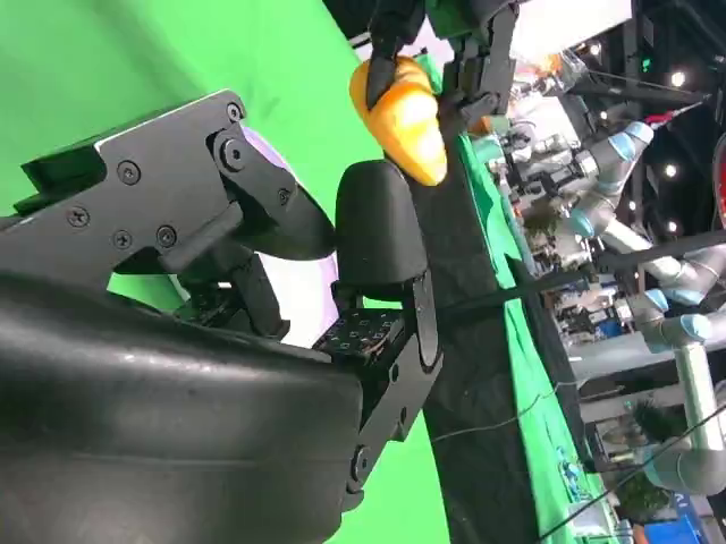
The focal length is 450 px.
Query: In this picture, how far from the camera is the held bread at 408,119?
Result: 278 mm.
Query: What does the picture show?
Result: A black robotic hand is in front of a green-covered table while another black gripper holds a golden bread-like item, with robot arms in a busy hall behind.
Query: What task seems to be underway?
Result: The robot seems to be handling a bread-like item over a green table.
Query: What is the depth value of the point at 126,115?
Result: 263 mm.
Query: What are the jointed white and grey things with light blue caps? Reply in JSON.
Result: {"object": "robot arms"}
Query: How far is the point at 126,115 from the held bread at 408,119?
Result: 171 mm.
